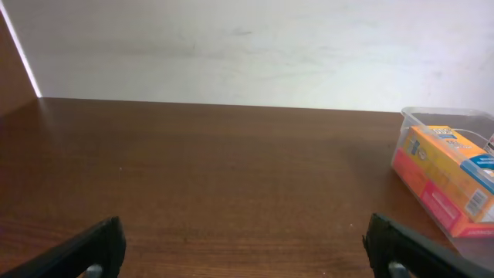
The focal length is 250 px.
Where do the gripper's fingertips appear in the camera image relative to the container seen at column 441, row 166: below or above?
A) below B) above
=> A) below
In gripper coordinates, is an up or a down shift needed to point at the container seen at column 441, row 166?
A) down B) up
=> A) down
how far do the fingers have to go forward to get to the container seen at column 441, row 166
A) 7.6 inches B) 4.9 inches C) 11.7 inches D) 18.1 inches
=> A) 7.6 inches
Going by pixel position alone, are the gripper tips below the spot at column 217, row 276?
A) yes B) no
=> B) no
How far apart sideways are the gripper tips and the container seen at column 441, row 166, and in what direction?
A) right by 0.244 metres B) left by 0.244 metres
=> A) right by 0.244 metres
